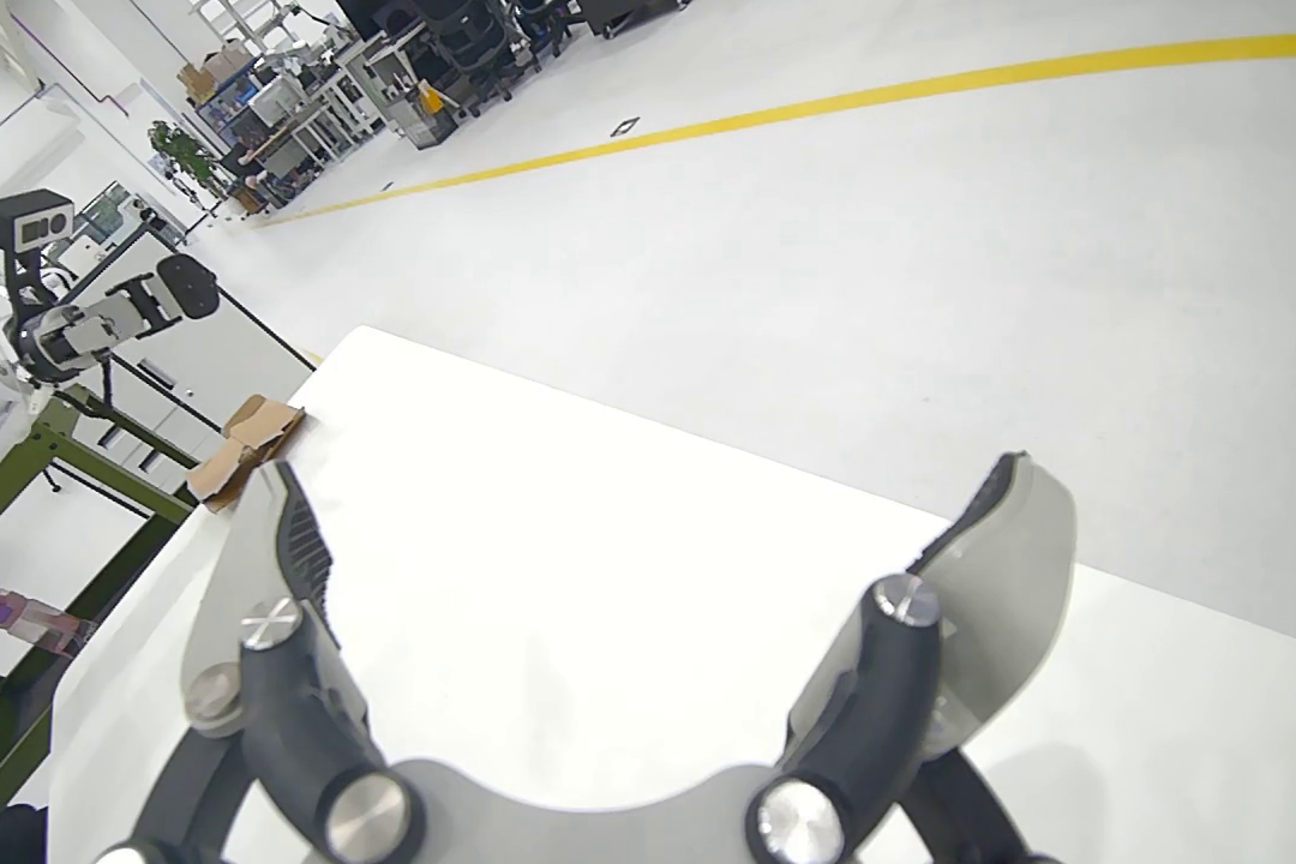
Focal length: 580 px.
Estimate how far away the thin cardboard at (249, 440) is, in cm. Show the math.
Real span: about 14.2 cm
Opposite edges: (200, 498), (282, 403)
Span in pixels = sqrt((282 - 200)^2 + (498 - 403)^2) = 125 px
Distance from the camera = focal length * real span / span in pixels = 580 * 14.2 / 125 = 65.9 cm
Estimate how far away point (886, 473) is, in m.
0.926
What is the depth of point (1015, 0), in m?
1.579
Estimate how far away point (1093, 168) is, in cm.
106.7
